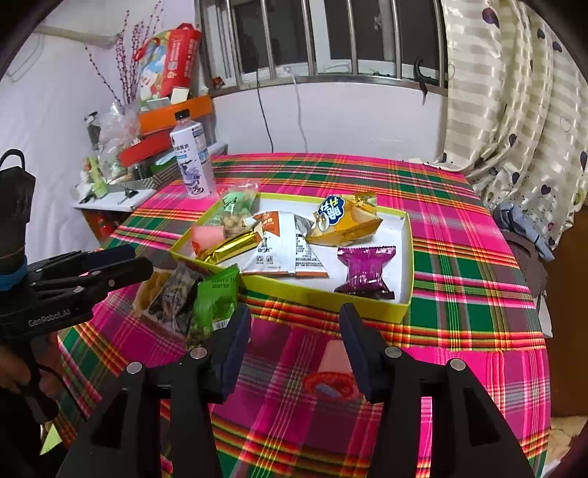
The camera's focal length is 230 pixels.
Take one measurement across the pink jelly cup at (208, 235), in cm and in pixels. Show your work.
Actual size ≈ 3.3 cm
Opposite edges: (208, 225), (208, 250)
Size in the image = 250 - 225 = 25 px
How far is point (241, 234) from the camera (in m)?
0.28
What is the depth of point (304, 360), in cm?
18.2
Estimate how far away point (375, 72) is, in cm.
52.8
